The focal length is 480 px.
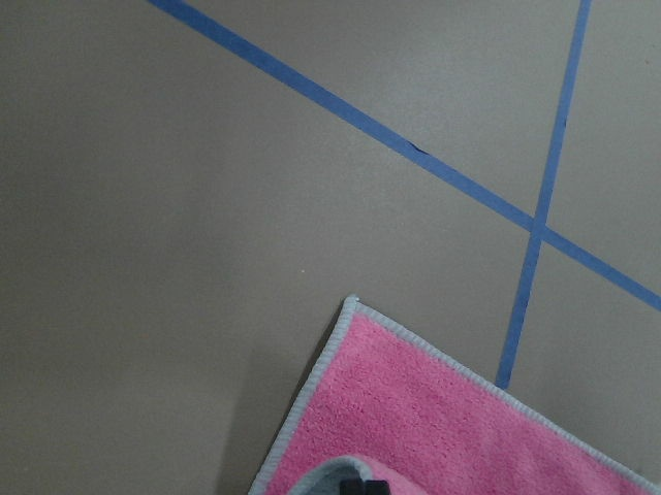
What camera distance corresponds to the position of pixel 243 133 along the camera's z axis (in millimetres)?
234

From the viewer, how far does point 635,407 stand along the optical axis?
0.32m

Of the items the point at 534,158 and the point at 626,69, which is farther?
the point at 626,69

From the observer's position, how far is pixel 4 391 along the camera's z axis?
181 mm

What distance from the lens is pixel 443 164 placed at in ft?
0.92

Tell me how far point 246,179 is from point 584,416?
0.816 ft

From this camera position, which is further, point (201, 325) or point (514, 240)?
point (514, 240)

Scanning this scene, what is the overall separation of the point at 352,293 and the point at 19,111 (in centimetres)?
16.7

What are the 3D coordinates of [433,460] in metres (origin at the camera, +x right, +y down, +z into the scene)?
(0.052, 0.107, 0.244)

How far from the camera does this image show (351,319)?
0.778ft

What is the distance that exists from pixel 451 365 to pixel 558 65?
22.7 centimetres

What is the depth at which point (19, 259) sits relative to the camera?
188 mm

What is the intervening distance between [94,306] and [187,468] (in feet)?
0.26

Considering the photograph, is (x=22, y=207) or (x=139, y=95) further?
(x=139, y=95)

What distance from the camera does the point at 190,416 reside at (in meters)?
0.21

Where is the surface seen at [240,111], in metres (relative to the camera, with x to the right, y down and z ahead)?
(-0.044, -0.068, 0.235)

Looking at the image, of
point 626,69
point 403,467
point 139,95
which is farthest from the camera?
point 626,69

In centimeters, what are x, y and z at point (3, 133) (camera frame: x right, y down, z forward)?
(-13.2, -4.7, 19.3)

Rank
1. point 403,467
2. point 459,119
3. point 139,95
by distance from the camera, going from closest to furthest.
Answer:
point 139,95, point 403,467, point 459,119

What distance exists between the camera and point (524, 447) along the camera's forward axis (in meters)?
0.27

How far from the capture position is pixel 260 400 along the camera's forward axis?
0.22 meters

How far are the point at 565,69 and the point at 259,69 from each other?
0.742ft

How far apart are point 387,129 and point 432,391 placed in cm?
14.4
